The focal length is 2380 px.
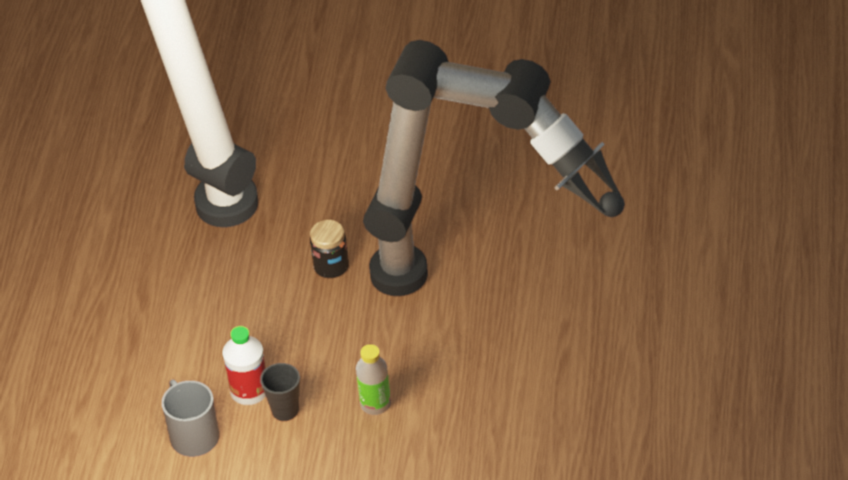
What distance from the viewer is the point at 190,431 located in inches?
154.81

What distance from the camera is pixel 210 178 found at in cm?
425.8

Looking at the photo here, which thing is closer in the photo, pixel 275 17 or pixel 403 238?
pixel 403 238

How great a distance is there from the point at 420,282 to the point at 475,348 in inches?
6.69

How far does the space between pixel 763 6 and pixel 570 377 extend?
1.01 meters

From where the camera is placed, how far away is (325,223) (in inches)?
165.31

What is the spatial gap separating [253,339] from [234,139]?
2.020ft

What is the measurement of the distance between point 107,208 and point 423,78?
0.85 metres

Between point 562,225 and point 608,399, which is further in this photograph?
point 562,225

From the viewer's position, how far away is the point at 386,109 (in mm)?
4521

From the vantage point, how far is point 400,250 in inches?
162.95

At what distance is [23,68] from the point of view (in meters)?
4.66

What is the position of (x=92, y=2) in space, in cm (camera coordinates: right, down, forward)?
(-66.5, -47.7, 477.6)

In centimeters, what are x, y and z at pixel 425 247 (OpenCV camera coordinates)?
(0.3, 1.3, 427.5)

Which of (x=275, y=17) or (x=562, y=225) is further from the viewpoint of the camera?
(x=275, y=17)

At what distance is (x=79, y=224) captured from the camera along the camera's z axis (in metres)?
4.36

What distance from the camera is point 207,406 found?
3999 mm
